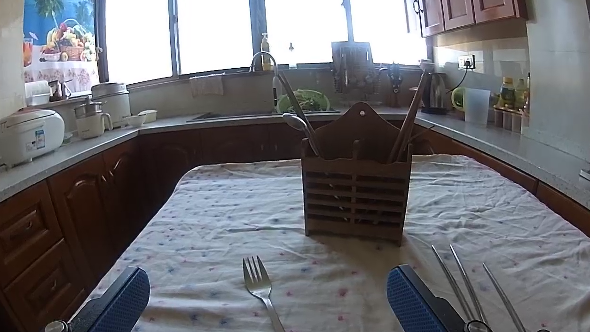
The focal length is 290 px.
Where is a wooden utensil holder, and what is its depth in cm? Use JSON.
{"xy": [355, 195], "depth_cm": 36.7}
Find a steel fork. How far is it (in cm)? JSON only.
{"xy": [274, 320], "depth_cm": 25.8}
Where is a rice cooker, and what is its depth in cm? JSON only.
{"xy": [29, 134], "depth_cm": 89.7}
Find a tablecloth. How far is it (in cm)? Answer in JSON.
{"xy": [209, 232], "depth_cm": 43.7}
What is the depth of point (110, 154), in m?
1.207
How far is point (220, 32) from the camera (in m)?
1.953
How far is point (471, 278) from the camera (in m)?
0.269
